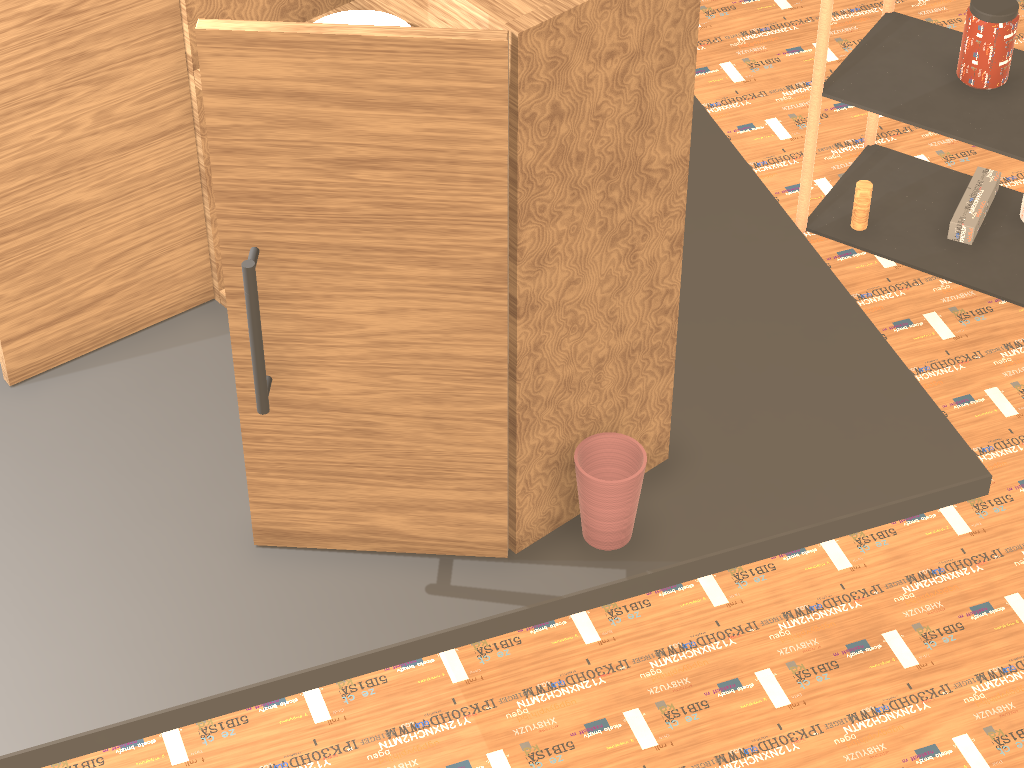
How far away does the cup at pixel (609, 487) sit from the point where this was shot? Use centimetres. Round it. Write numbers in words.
one hundred ninety-four centimetres
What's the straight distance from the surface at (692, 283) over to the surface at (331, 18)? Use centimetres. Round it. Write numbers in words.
fifty centimetres
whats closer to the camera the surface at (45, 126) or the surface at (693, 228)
the surface at (45, 126)
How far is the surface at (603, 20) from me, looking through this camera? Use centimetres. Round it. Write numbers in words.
one hundred sixty-eight centimetres
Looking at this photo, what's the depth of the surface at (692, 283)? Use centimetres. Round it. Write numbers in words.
two hundred thirty-one centimetres
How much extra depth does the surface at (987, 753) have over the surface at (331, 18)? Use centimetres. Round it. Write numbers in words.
seventy-six centimetres
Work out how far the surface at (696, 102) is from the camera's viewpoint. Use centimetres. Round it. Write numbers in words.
two hundred fifty-six centimetres
